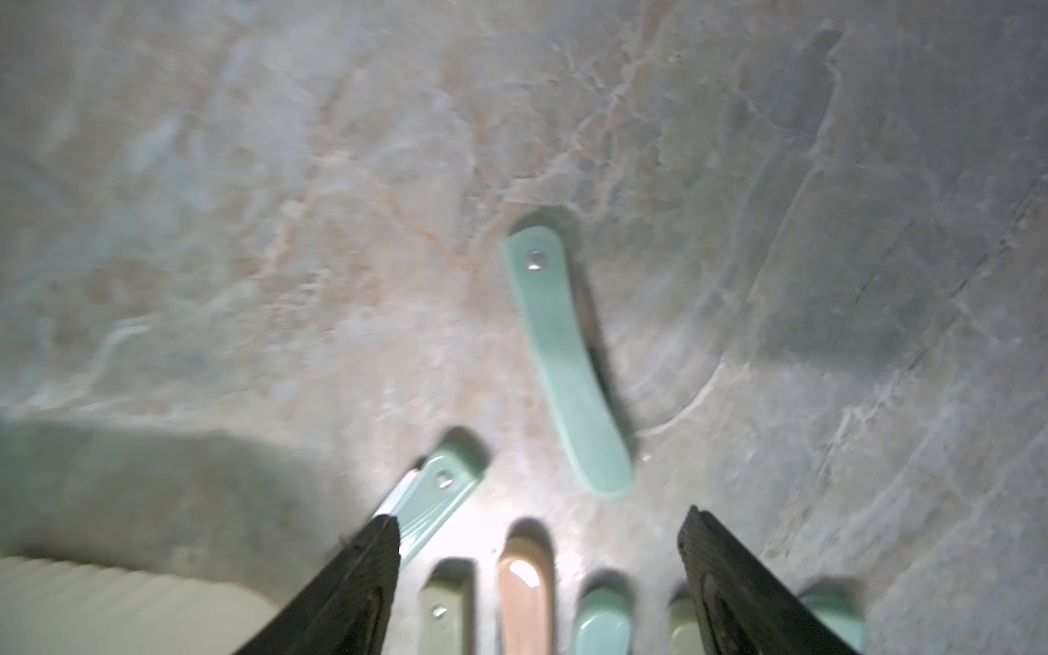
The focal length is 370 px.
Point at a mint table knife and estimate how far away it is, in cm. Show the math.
Location: (566, 363)
Edges: (525, 229), (610, 497)
Span in the image = √((610 - 525)² + (497 - 229)²) = 281 px
True span ≈ 10.0 cm
Depth = focal length × true span / span in the image = 370 × 10.0 / 281 = 13.2 cm
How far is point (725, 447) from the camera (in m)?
0.14
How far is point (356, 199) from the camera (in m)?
0.14
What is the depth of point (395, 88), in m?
0.14
